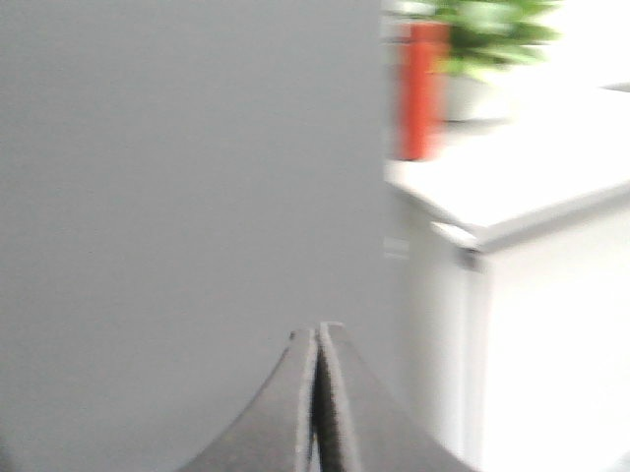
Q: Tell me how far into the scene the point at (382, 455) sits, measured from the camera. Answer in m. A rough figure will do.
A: 0.07 meters
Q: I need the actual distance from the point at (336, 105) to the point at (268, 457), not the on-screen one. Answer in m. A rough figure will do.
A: 0.45 meters
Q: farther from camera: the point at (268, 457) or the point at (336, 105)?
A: the point at (336, 105)
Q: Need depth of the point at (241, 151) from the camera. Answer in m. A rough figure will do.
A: 0.46 meters
